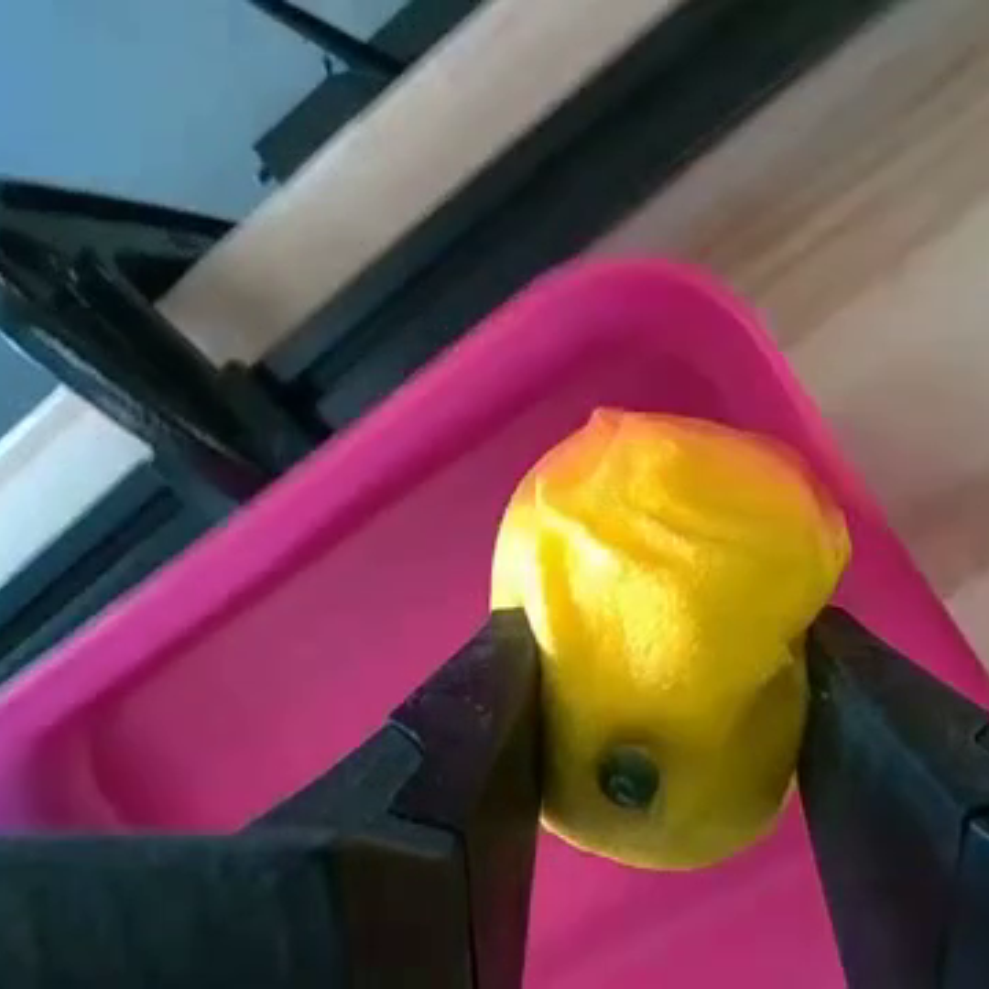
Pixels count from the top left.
The pink basket sits 19.2 centimetres from the camera.
The breadth of the yellow lemon is about 3.6 centimetres.
The yellow lemon lies at roughly 8.9 centimetres from the camera.
